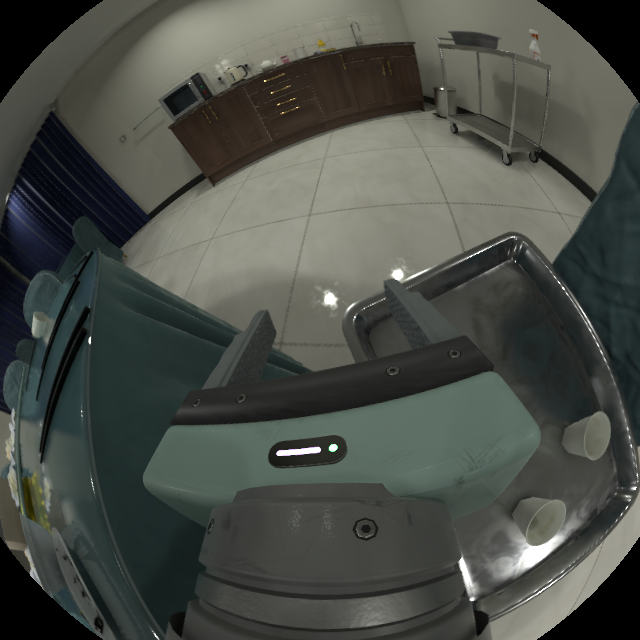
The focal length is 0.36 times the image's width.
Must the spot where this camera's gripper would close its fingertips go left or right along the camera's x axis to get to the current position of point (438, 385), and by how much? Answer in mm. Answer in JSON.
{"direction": "right", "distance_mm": 26}

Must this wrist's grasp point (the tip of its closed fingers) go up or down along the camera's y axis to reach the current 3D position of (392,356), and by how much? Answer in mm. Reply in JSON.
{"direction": "down", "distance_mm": 21}

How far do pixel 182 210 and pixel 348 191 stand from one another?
79.48 inches

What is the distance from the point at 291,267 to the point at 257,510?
3.787 ft

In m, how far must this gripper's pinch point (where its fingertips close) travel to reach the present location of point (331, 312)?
0.77

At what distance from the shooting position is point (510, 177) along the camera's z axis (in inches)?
38.38

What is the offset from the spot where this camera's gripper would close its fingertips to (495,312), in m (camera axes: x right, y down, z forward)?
(0.286, -0.003, 0.126)

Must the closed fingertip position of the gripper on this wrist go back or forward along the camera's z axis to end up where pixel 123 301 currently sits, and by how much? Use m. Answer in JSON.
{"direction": "forward", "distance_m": 0.030}

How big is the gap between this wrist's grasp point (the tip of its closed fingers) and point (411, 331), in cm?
8.1

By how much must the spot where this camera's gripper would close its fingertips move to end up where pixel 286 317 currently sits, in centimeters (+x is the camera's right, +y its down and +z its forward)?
(-15.3, -0.2, 82.8)

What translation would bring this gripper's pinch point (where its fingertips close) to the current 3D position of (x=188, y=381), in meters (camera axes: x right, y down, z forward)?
(-0.154, 0.078, 0.041)

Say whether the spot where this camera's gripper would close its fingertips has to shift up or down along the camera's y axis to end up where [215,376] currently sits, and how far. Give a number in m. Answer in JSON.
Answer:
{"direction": "down", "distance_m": 0.039}

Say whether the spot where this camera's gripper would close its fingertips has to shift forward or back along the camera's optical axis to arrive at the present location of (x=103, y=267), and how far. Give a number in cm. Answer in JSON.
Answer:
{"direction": "forward", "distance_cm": 3.8}

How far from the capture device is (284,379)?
0.254 ft

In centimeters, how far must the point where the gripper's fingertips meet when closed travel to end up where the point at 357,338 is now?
15.1

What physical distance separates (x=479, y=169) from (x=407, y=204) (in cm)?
71.5

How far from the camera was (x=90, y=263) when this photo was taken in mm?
257

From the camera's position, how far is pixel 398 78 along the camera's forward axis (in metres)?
1.37

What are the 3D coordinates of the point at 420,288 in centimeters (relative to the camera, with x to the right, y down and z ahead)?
(15.7, -4.9, 33.8)

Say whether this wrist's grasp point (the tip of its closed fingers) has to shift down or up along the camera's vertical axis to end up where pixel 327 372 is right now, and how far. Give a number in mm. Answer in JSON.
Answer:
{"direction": "down", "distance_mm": 27}
